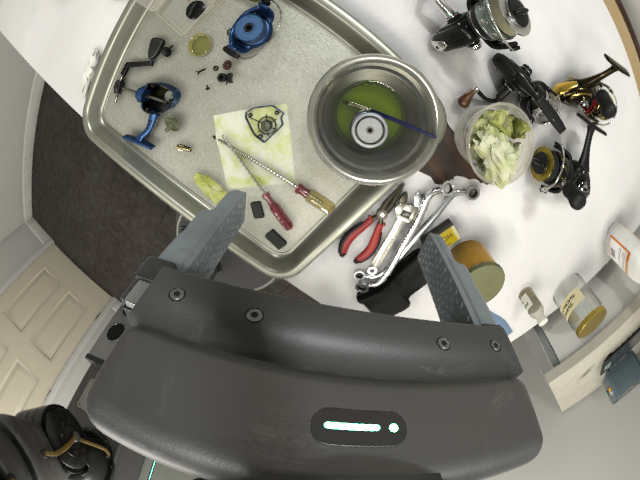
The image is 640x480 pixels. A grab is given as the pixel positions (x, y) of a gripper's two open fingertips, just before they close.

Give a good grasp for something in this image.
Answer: [[166, 133], [183, 113]]

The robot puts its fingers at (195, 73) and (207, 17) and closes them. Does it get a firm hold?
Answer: No

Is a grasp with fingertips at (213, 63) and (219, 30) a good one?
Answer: No

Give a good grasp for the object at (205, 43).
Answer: [[194, 65], [209, 26]]

